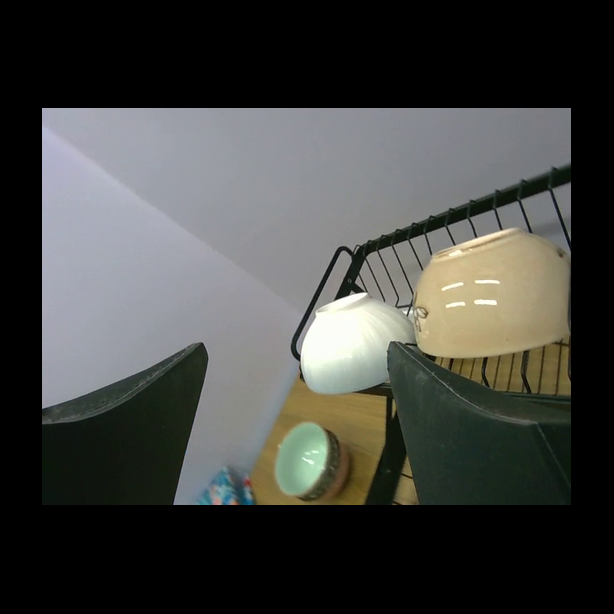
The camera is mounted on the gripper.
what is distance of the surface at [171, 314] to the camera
746 millimetres
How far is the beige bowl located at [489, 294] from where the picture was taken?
197 millimetres
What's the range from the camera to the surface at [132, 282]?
707 millimetres
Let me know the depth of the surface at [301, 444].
567 millimetres
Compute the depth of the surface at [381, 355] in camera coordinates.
265 millimetres
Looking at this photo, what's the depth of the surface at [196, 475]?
739 millimetres
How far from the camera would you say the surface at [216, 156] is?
530 millimetres
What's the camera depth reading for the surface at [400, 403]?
128 millimetres
